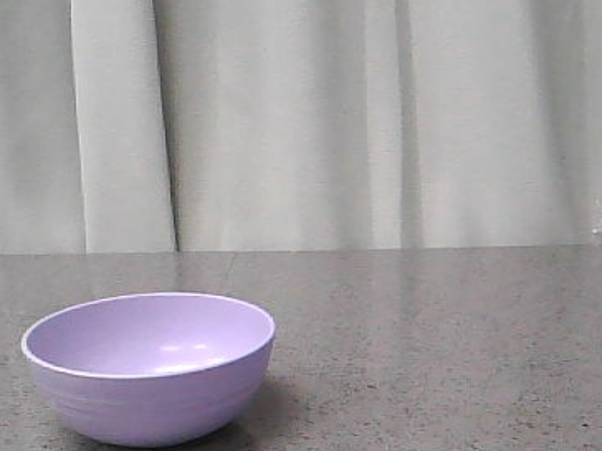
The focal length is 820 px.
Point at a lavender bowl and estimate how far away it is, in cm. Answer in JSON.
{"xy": [128, 392], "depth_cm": 38.4}
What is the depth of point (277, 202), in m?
0.855
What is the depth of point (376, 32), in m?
0.808
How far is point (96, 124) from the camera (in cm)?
81.9
